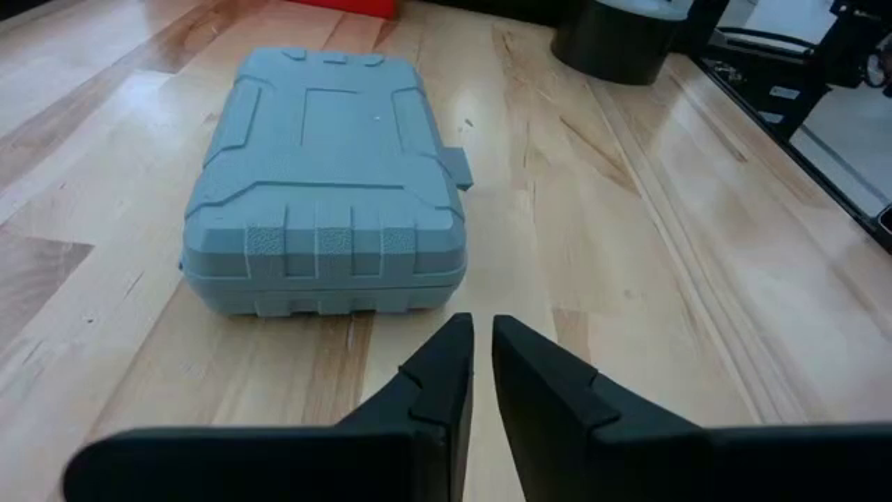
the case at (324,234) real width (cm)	11.3
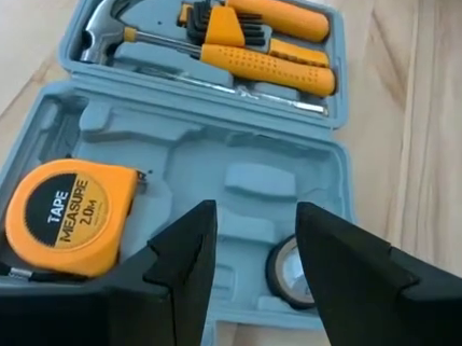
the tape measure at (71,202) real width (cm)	5.7
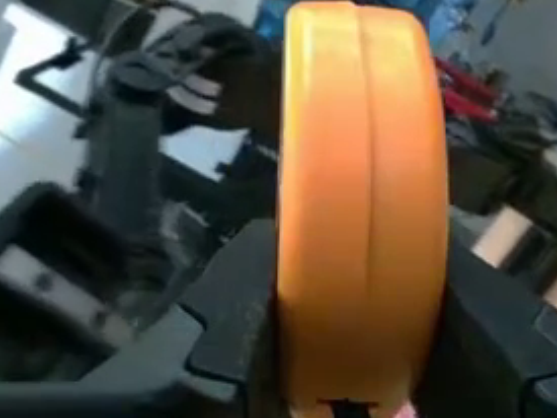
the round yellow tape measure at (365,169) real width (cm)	2.1
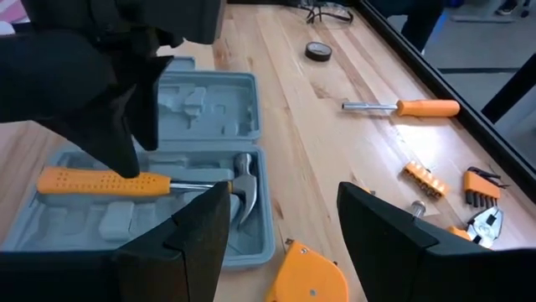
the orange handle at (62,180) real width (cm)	2.0
